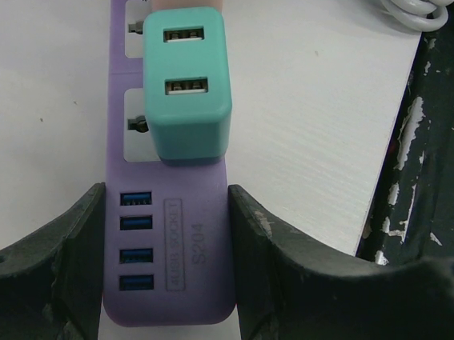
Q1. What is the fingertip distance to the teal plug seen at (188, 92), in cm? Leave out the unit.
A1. 6.0

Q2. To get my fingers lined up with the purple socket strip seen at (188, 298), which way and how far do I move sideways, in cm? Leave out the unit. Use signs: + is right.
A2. 0.6

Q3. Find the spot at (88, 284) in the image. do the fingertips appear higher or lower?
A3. higher

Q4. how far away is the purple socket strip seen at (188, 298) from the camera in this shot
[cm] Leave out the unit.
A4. 12.1

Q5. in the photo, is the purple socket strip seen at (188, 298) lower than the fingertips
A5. yes

